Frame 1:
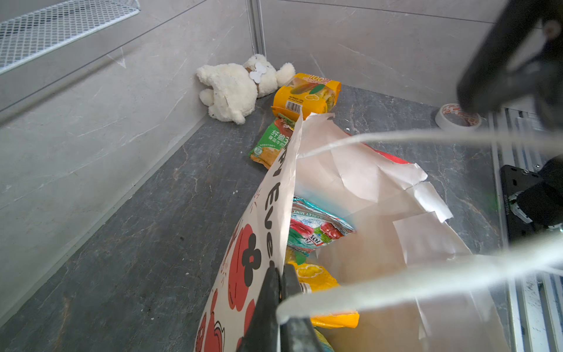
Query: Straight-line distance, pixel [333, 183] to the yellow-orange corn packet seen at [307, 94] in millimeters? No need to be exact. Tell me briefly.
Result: About 351 millimeters.
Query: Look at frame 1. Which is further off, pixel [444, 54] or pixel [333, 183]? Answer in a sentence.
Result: It's pixel [444, 54].
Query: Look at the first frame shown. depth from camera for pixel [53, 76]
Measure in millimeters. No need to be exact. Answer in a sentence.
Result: The depth is 310 millimeters.
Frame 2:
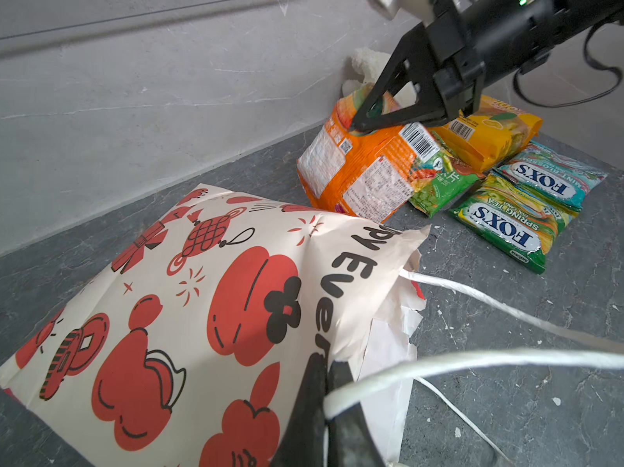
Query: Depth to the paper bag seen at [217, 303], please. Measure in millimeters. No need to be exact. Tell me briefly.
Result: Roughly 155 millimeters.
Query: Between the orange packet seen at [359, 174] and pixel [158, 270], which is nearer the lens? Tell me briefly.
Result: Pixel [158, 270].
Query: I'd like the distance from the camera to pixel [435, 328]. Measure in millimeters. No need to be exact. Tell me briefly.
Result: Looks like 312 millimeters.
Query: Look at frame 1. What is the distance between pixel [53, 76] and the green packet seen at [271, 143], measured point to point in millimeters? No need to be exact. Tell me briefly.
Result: ~384 millimeters
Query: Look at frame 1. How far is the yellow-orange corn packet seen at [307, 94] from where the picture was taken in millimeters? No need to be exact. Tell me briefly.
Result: Estimated at 510 millimeters.
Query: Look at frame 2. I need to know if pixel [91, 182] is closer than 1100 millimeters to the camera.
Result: yes
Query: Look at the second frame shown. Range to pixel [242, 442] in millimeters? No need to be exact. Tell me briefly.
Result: Around 119 millimeters.
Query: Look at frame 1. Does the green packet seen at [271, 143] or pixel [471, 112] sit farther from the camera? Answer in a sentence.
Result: The green packet seen at [271, 143] sits farther back.
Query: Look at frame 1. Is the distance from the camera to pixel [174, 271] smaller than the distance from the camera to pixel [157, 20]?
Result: yes
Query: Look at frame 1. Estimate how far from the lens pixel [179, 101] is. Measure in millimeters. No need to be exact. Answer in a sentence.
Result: I'd say 520 millimeters.
